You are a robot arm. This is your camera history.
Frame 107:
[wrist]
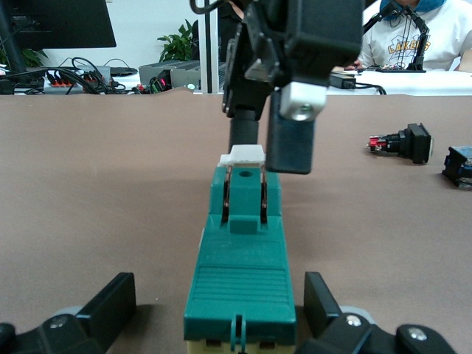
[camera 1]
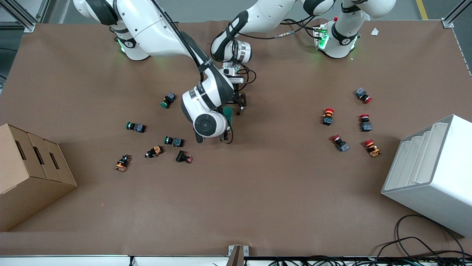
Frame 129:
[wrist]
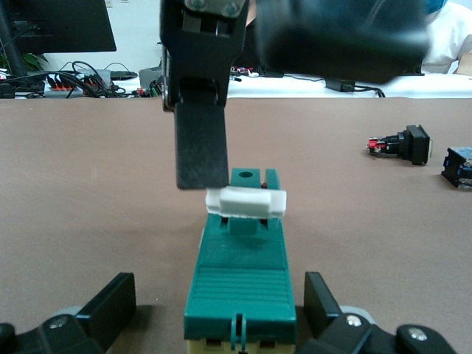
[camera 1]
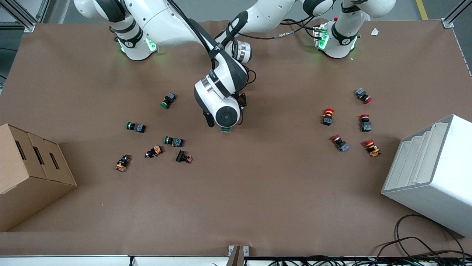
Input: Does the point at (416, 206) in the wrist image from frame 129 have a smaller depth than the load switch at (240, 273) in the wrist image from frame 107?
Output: no
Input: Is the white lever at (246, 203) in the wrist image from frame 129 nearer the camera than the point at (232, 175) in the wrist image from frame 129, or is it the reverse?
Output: the white lever at (246, 203) in the wrist image from frame 129
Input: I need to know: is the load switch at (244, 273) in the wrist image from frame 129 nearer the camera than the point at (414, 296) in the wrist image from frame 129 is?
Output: yes
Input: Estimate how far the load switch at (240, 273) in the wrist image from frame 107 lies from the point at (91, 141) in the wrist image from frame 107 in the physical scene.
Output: about 32.9 cm
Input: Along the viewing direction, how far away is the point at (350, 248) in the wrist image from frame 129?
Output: about 19.1 cm
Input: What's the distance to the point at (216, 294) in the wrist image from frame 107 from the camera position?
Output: about 11.8 cm
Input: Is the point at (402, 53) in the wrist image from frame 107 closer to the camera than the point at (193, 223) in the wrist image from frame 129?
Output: no
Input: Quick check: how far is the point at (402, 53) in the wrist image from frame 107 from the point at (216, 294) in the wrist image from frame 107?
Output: about 155.9 cm
